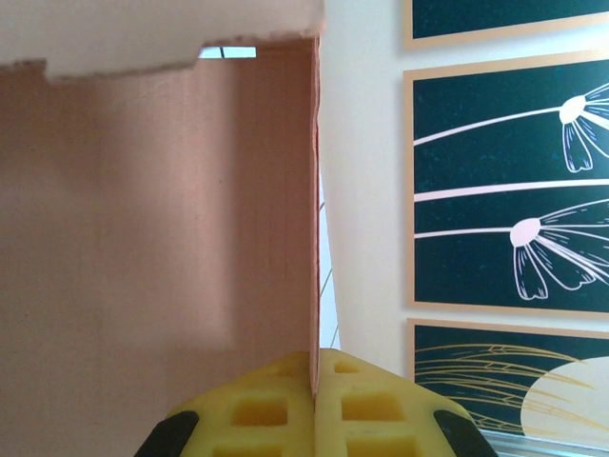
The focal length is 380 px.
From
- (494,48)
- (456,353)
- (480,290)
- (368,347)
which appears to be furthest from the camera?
(368,347)

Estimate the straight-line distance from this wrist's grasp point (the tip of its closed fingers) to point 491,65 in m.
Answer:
0.429

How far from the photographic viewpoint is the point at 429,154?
46.1 cm

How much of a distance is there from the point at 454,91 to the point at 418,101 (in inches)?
1.58

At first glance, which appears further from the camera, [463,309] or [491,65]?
[463,309]

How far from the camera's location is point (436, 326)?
56.6 centimetres

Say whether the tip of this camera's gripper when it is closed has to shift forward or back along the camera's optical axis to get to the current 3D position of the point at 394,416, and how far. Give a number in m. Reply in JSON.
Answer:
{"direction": "back", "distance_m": 0.026}

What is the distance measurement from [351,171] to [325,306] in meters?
0.180

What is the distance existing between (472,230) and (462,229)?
0.012 m

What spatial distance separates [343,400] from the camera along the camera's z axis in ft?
0.229

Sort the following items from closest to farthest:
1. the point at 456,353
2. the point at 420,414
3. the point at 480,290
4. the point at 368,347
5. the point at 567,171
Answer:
1. the point at 420,414
2. the point at 567,171
3. the point at 480,290
4. the point at 456,353
5. the point at 368,347

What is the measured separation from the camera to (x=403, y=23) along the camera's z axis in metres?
0.408

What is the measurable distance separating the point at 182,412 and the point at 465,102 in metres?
0.453

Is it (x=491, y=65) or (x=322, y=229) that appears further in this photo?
(x=322, y=229)

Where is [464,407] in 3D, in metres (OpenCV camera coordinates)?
(0.267, 0.290, 0.619)

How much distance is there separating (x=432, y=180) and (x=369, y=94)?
132 mm

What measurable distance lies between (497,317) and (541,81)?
314 millimetres

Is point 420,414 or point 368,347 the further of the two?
point 368,347

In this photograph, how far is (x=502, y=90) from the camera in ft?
1.351

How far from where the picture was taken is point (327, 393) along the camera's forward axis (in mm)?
69

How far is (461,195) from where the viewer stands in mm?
472

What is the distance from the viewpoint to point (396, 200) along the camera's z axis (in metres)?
0.496

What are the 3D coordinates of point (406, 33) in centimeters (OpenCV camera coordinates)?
(11.3, -21.9, 41.1)

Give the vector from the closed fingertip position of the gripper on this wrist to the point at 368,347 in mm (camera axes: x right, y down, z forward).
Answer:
(104, 155, 522)

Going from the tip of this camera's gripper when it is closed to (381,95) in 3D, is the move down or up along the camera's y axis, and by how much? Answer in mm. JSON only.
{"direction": "up", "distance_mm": 197}

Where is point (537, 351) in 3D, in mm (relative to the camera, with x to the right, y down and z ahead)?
(338, 173, 540)

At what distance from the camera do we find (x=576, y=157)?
16.56 inches
